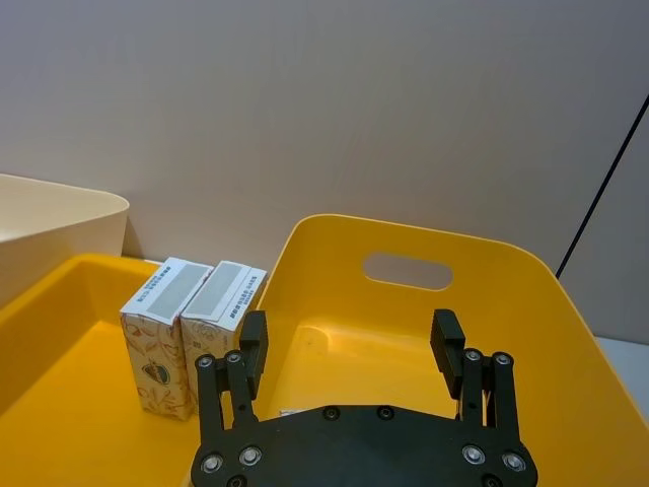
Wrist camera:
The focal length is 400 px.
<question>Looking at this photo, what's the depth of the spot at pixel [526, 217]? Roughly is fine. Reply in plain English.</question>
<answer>Maybe 37 centimeters.</answer>
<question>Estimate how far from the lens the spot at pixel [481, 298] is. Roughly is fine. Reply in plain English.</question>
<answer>Looks like 35 centimeters.</answer>
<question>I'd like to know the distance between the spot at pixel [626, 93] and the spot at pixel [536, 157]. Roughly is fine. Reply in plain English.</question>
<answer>The distance is about 7 centimeters.</answer>
